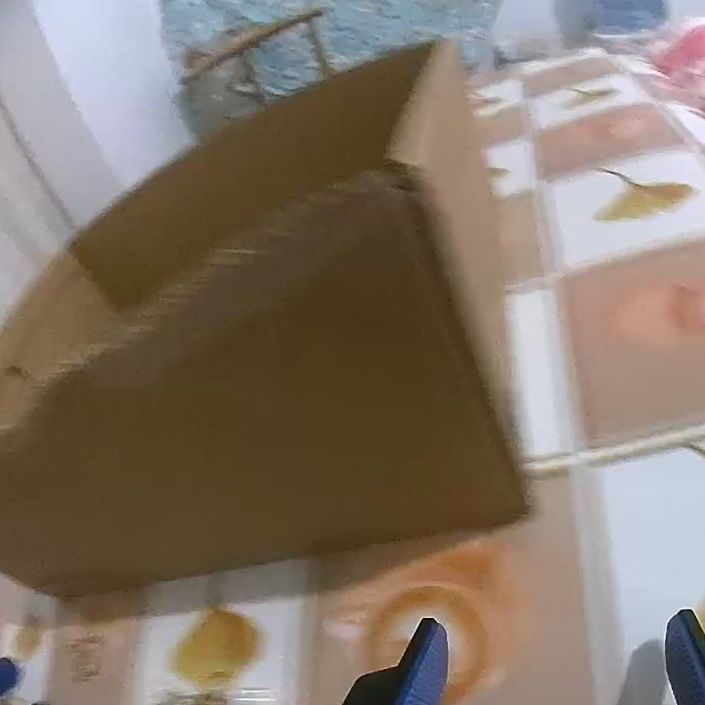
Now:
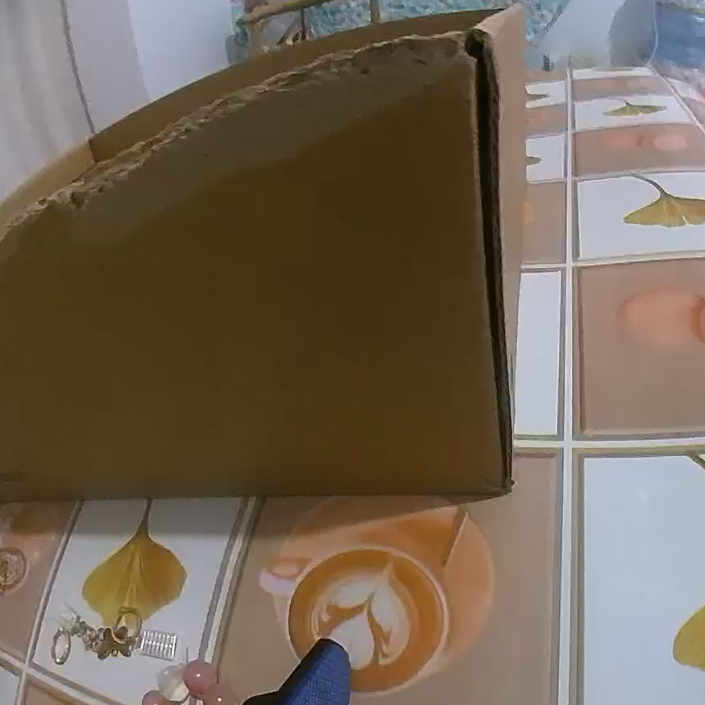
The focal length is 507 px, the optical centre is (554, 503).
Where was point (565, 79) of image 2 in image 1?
[515, 77]
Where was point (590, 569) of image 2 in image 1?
[614, 570]
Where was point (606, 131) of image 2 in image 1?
[564, 127]
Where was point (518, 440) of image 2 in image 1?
[531, 464]
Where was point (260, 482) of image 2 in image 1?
[312, 543]
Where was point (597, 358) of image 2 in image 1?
[592, 370]
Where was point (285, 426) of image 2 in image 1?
[325, 496]
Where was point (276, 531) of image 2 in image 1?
[336, 584]
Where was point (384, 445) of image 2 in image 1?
[415, 496]
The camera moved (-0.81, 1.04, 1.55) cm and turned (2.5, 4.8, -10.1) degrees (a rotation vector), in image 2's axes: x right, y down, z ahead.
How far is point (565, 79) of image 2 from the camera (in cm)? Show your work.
In image 1: (515, 77)
Lens distortion: too large to triangulate
Depth: about 39.8 cm
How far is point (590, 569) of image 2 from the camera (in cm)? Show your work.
In image 1: (614, 570)
Lens distortion: small
Without the rotation = (614, 570) rotated by (-2.5, -4.8, 10.1) degrees = (557, 598)
Disparity in x = 557 - 590 = -33 px
Pixels from centre = 557 - 554 = 3 px
Depth = (focal length * move right - pixels from centre * move ahead) / disparity = (507 * (-0.81) - 3 * 1.55) / (-33) = (-410.67 - 4.65) / (-33) = -415.32 / (-33) = 12.6 cm
